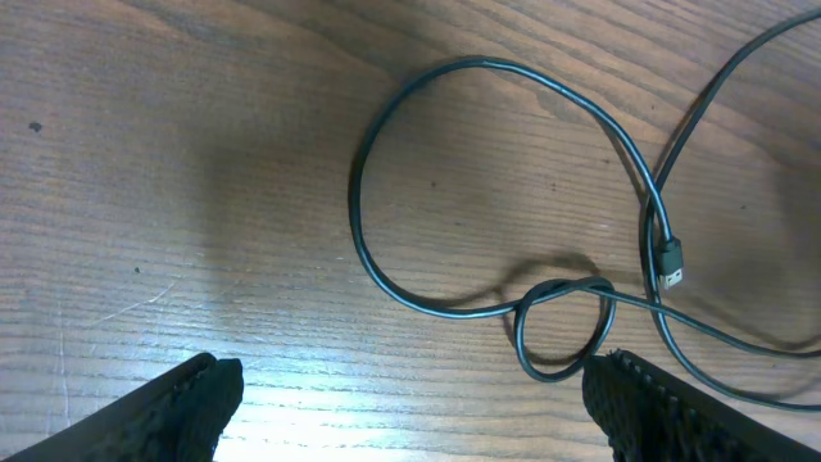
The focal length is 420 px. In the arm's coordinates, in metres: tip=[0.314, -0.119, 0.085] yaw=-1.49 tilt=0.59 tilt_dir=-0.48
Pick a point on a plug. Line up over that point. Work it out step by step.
Plug: pixel (668, 267)
Going straight down, the gripper lands at: (339, 314)
Offset right in the picture ≈ 0.178 m
Offset up in the picture ≈ 0.020 m
Picture right, in the arm's axes = (cos(yaw), sin(yaw)) = (cos(-1.49), sin(-1.49)) = (0.081, -0.997)
Picture up, in the arm's axes = (-sin(yaw), cos(yaw)) = (0.997, 0.081)
Move = offset right × picture right + offset up × picture up = 0.178 × (0.081, -0.997) + 0.020 × (0.997, 0.081) = (0.034, -0.176) m
New position = tip + move = (0.314, -0.119) + (0.034, -0.176) = (0.348, -0.295) m
Length of the move = √(0.034² + (-0.176)²) = 0.179 m
Already lined up (within 0.02 m)? 0.179 ≥ 0.02, so no
